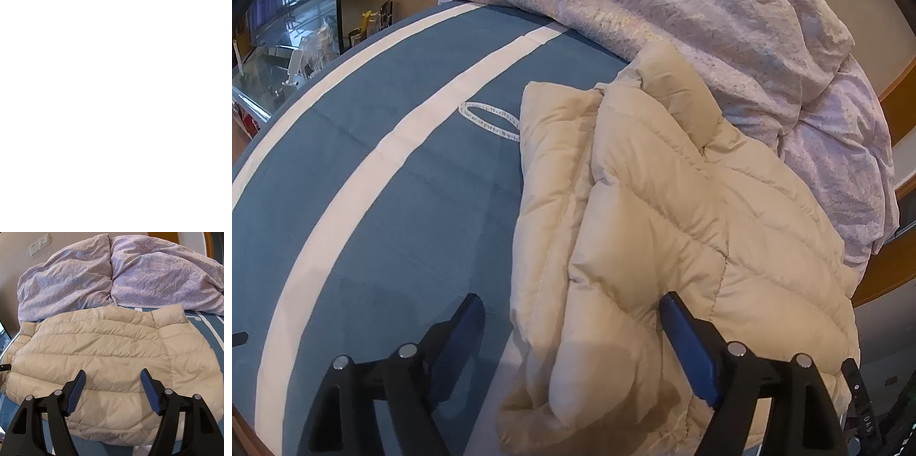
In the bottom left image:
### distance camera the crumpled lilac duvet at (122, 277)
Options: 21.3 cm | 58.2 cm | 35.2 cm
35.2 cm

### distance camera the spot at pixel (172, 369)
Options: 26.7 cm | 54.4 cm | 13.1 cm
13.1 cm

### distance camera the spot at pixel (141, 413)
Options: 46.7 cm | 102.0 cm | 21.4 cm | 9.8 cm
9.8 cm

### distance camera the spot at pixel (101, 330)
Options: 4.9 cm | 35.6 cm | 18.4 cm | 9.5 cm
18.4 cm

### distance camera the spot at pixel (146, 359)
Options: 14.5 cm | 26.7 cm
14.5 cm

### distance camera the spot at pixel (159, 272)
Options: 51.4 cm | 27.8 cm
27.8 cm

